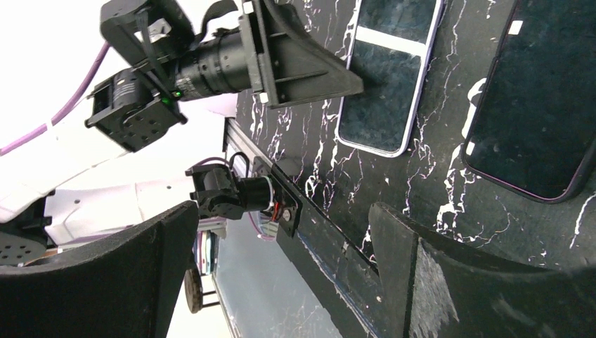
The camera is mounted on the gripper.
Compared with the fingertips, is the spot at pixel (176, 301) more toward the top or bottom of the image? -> bottom
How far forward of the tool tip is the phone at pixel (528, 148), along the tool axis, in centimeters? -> 5.5
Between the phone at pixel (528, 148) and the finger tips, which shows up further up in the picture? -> the phone at pixel (528, 148)
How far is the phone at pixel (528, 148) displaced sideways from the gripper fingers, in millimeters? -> right: 160
